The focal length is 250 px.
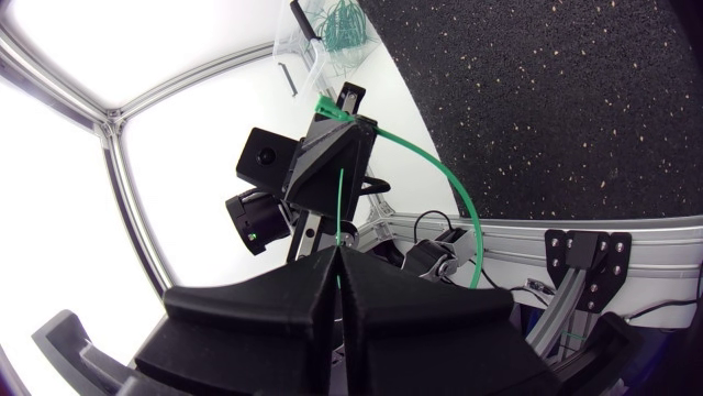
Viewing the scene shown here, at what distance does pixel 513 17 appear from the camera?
0.700ft

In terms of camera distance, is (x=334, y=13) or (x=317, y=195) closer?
(x=317, y=195)

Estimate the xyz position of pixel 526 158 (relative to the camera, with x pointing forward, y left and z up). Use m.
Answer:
(0.305, -0.285, 0.041)

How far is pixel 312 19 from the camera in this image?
50.8 cm

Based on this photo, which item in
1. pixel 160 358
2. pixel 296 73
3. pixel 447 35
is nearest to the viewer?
pixel 160 358

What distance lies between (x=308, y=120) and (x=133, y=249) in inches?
27.86

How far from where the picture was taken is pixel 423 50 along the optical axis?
391 millimetres

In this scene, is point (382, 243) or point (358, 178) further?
point (382, 243)

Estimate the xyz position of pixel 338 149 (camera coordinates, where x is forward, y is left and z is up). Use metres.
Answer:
(0.123, 0.001, 0.018)

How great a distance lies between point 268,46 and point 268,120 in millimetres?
271

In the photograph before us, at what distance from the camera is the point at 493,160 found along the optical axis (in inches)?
14.55

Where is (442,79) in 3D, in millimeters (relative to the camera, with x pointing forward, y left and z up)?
(392, -180, 189)

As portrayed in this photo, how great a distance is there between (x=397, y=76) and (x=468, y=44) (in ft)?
0.713

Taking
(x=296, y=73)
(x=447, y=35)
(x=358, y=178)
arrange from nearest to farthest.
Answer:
1. (x=358, y=178)
2. (x=447, y=35)
3. (x=296, y=73)

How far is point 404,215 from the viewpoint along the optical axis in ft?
2.394

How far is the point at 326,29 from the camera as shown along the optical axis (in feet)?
1.732

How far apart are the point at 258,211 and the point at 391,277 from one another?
0.207 metres

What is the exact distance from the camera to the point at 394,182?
727 millimetres

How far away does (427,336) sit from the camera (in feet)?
0.125

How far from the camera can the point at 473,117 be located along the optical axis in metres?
0.370

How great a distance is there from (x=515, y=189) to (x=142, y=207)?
3.176ft

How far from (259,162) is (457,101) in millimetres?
352

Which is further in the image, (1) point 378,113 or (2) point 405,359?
(1) point 378,113
